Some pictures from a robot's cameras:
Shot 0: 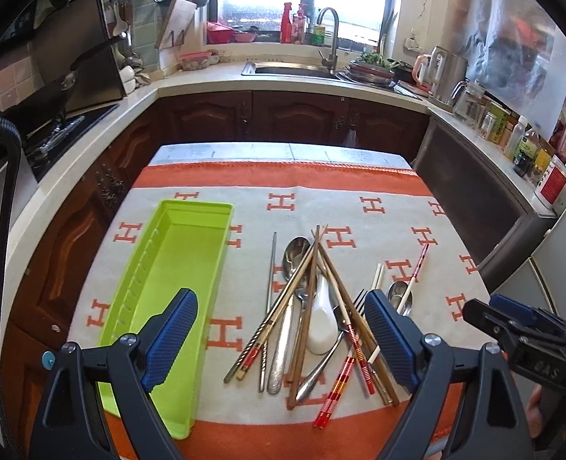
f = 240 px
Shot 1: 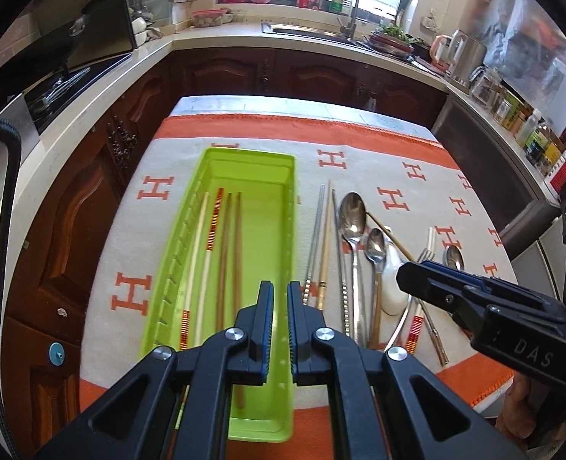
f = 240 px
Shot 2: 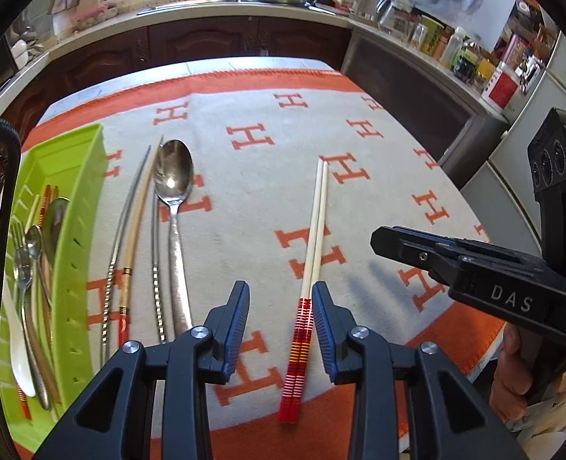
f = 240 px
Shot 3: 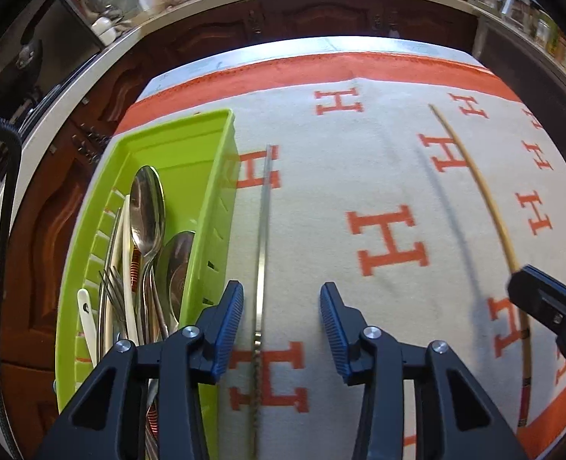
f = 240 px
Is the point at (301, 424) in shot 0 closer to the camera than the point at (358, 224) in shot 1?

yep

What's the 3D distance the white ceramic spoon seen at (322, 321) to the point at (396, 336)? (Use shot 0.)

0.186m

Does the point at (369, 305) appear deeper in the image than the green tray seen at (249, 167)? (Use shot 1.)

nope

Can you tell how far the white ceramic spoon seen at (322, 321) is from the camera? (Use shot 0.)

0.253m

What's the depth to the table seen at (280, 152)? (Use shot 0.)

0.531m

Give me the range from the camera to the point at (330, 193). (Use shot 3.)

0.161m

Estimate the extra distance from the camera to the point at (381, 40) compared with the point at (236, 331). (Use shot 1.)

0.637m

